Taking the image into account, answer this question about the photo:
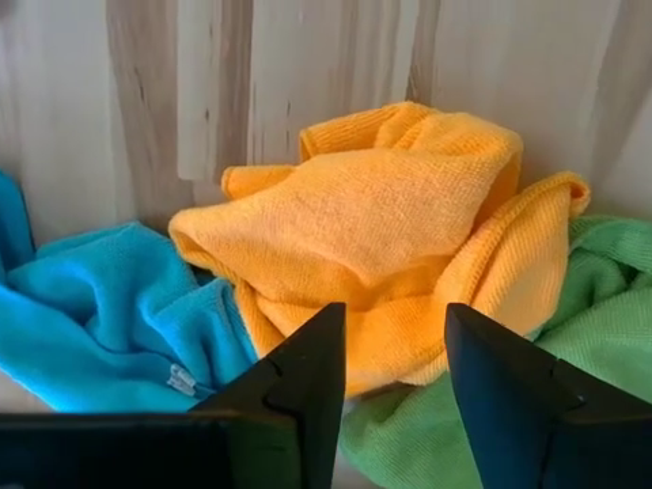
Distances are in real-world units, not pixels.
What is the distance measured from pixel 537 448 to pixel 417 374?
0.157m

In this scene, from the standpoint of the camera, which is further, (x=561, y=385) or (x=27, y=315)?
(x=27, y=315)

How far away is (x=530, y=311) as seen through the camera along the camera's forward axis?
8.06 inches

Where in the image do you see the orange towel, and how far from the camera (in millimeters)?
[372, 218], 197 millimeters

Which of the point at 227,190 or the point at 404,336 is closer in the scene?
the point at 404,336

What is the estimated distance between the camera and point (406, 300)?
234 millimetres

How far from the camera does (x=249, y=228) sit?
0.754 ft

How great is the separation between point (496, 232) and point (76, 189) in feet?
0.860

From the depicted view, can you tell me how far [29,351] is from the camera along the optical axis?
294 mm

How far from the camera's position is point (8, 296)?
0.283 metres

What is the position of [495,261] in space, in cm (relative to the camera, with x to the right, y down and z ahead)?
(7.7, 0.8, 19.4)

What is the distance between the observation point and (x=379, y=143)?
219 mm

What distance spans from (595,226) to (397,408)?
5.91 inches

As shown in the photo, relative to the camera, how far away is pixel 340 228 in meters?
0.207

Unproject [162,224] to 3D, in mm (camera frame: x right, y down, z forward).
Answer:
(-104, -13, 290)

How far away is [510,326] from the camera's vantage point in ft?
0.679

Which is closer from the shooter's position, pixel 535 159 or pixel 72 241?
pixel 535 159

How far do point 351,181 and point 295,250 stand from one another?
2.49 inches
